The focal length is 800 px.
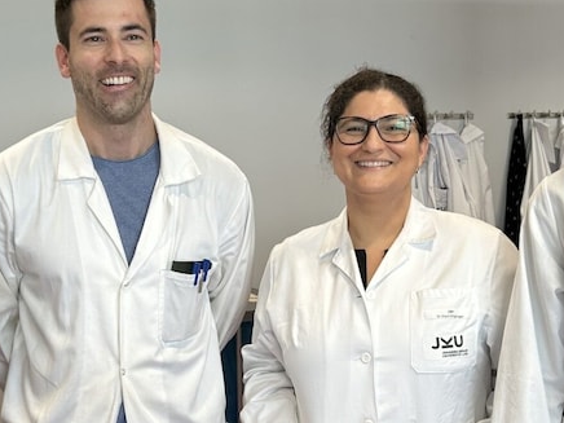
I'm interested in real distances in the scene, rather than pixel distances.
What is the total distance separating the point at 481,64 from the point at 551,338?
106 inches

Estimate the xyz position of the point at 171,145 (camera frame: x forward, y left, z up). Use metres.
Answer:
(1.93, 0.27, 0.16)

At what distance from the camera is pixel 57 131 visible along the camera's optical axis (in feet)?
6.34

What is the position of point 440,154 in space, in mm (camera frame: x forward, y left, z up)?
(3756, -741, 266)

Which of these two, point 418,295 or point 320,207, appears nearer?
point 418,295

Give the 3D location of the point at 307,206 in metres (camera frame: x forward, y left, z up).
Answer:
(3.67, -0.12, 0.02)

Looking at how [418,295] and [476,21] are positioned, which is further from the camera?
[476,21]

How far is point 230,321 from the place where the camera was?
2.18 meters

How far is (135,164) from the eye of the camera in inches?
75.0

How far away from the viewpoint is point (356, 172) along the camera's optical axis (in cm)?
174

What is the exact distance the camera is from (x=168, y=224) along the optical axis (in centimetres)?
186

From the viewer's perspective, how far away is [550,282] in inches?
60.5

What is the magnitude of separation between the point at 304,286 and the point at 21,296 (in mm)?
675

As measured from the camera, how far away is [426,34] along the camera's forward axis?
3.88 m

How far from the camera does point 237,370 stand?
9.38ft

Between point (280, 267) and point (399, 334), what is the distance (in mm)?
364

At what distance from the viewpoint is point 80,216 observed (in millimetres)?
1804

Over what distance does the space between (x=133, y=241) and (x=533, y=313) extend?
35.0 inches

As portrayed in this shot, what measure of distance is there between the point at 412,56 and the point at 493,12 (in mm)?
532

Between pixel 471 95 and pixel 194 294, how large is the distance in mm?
2545

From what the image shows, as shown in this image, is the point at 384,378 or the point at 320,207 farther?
the point at 320,207
